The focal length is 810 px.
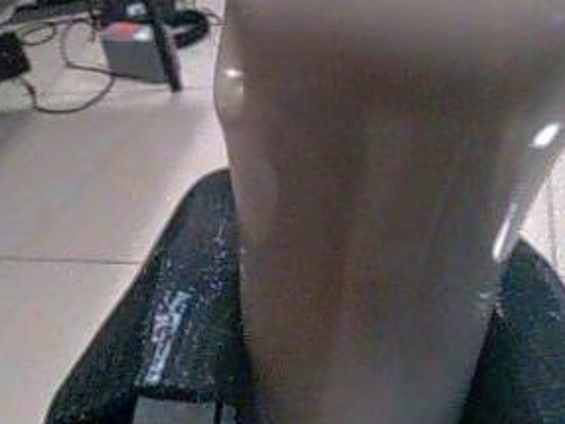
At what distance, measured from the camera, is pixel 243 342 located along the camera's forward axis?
66 millimetres

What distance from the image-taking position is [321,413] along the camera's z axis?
0.07m

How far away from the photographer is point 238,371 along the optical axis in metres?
0.06

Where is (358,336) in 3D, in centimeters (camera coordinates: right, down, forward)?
(0.6, 0.9, 5.9)

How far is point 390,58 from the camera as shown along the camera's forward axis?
0.06 meters

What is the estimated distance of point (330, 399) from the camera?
0.208ft

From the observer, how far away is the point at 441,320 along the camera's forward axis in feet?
0.20

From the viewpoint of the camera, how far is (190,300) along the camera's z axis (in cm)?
6.7

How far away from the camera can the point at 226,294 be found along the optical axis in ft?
0.23

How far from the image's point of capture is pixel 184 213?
0.09 metres
